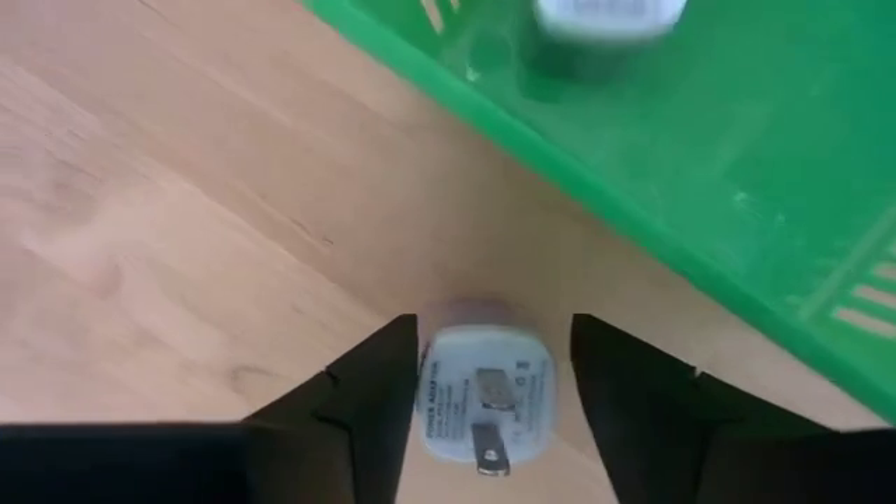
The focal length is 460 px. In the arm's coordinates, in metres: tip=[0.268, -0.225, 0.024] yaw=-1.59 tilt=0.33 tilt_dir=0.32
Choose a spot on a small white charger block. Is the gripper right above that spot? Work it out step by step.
Small white charger block: at (486, 394)
Where the gripper would land: (493, 331)
Gap right in the picture ~ -0.002 m
Gap up in the picture ~ -0.012 m
Picture right, in the arm's axes = (cos(yaw), sin(yaw)) = (cos(-1.59), sin(-1.59)) = (-0.019, -1.000)
Picture up, in the arm's axes = (-sin(yaw), cos(yaw)) = (1.000, -0.019)
Move = gap right * picture right + gap up * picture up = -0.002 * (-0.019, -1.000) + (-0.012) * (1.000, -0.019) = (-0.012, 0.002) m
New position = tip + move = (0.268, -0.225) + (-0.012, 0.002) = (0.256, -0.223) m
Distance to move = sqrt((-0.012)**2 + 0.002**2) = 0.012 m
Lined up (within 0.02 m)? 0.012 < 0.02, so yes
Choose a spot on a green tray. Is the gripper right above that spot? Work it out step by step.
Green tray: at (707, 132)
Where the gripper would land: (493, 331)
Gap right in the picture ~ 0.056 m
Gap up in the picture ~ 0.051 m
Picture right, in the arm's axes = (cos(yaw), sin(yaw)) = (cos(-1.59), sin(-1.59)) = (-0.019, -1.000)
Picture up, in the arm's axes = (-sin(yaw), cos(yaw)) = (1.000, -0.019)
Move = gap right * picture right + gap up * picture up = 0.056 * (-0.019, -1.000) + 0.051 * (1.000, -0.019) = (0.050, -0.057) m
New position = tip + move = (0.268, -0.225) + (0.050, -0.057) = (0.318, -0.282) m
Distance to move = sqrt(0.050**2 + (-0.057)**2) = 0.076 m
Lined up (within 0.02 m)? 0.076 >= 0.02, so no
